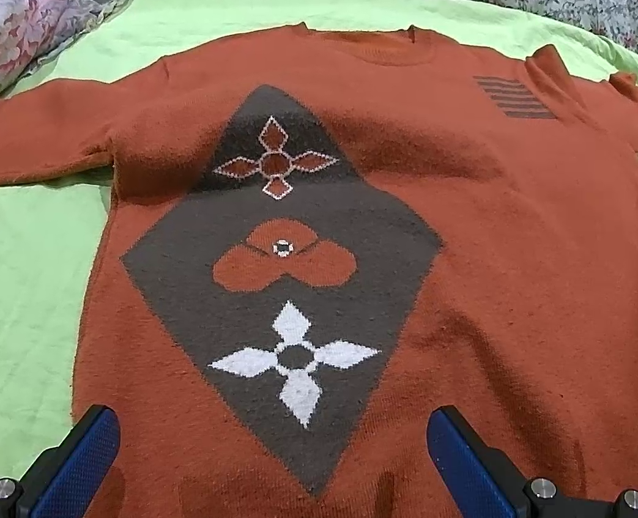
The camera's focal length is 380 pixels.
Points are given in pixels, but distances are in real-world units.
the point at (202, 482)–the point at (356, 318) distance = 9.7 centimeters
deeper of the point at (5, 144) and the point at (405, 58) = The point at (405, 58)
camera proximity the point at (74, 196) vs the point at (148, 418) = The point at (148, 418)
distance camera to the point at (202, 482) = 11.7 centimeters
estimated depth of the point at (490, 404) = 14.7 centimeters
point-to-point distance the point at (148, 418)–the point at (5, 144) = 30.2 centimeters
